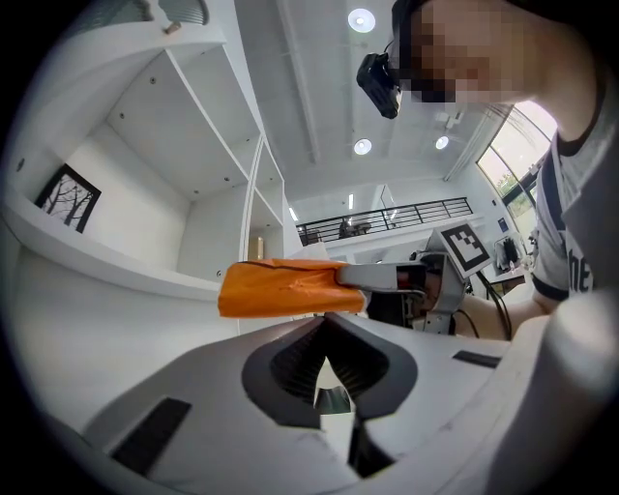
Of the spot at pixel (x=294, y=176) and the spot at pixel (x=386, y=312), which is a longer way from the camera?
The spot at pixel (x=294, y=176).
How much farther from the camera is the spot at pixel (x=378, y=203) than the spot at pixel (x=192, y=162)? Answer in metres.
4.62 metres.
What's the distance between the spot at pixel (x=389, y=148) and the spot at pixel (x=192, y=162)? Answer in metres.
5.13 metres.
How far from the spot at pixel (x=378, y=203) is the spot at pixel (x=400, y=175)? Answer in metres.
1.24 metres.
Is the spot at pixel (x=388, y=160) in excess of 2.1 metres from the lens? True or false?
True.
